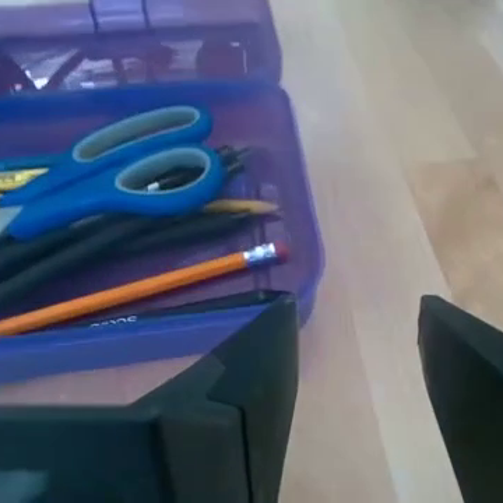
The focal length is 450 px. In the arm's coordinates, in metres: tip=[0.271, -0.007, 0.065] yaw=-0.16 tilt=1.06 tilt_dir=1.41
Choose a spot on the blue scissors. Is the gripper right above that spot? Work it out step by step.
Blue scissors: pixel (147, 146)
Where the gripper would land: (346, 430)
Gap right in the image ≈ -0.091 m
Gap up in the image ≈ 0.117 m
Image right, in the arm's axes = (cos(yaw), sin(yaw)) = (cos(-0.16), sin(-0.16)) = (0.987, -0.159)
Image up, in the arm's axes = (-sin(yaw), cos(yaw)) = (0.159, 0.987)
Move = gap right × image right + gap up × image up = -0.091 × (0.987, -0.159) + 0.117 × (0.159, 0.987) = (-0.071, 0.130) m
Goal = tip + move = (0.271, -0.007) + (-0.071, 0.130) = (0.200, 0.123) m
Length of the move = √((-0.071)² + 0.130²) = 0.148 m
Lined up (within 0.02 m)? 0.148 ≥ 0.02, so no
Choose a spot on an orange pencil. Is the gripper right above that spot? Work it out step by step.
Orange pencil: pixel (70, 309)
Where the gripper would land: (346, 430)
Gap right in the image ≈ -0.111 m
Gap up in the image ≈ 0.043 m
Image right, in the arm's axes = (cos(yaw), sin(yaw)) = (cos(-0.16), sin(-0.16)) = (0.987, -0.159)
Image up, in the arm's axes = (-sin(yaw), cos(yaw)) = (0.159, 0.987)
Move = gap right × image right + gap up × image up = -0.111 × (0.987, -0.159) + 0.043 × (0.159, 0.987) = (-0.103, 0.060) m
Goal = tip + move = (0.271, -0.007) + (-0.103, 0.060) = (0.168, 0.053) m
Length of the move = √((-0.103)² + 0.060²) = 0.119 m
Lined up (within 0.02 m)? 0.119 ≥ 0.02, so no
